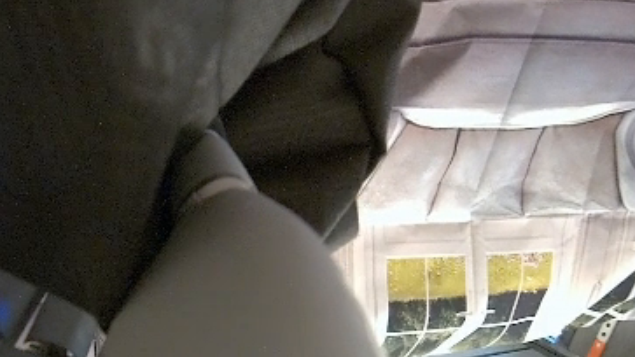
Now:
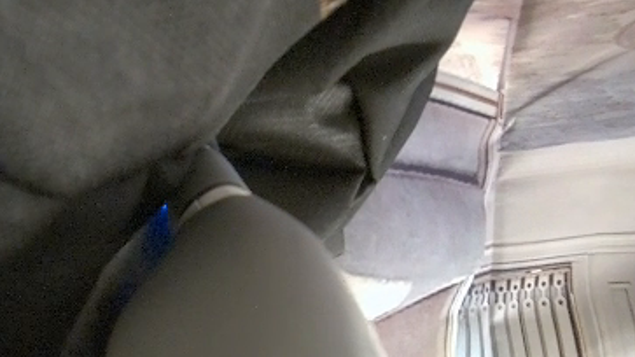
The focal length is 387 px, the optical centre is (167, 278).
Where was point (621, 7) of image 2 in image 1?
out of view
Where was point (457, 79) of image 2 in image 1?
out of view
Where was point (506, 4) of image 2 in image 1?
out of view
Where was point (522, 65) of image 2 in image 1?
out of view
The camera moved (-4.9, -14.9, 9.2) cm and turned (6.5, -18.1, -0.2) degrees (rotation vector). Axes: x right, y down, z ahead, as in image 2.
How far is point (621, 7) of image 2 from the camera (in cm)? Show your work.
Same point in image 1: out of view, so can't triangulate
Estimated depth ≈ 31.6 cm
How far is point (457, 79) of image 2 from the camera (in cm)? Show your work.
Same point in image 1: out of view, so can't triangulate
Estimated depth ≈ 32.1 cm
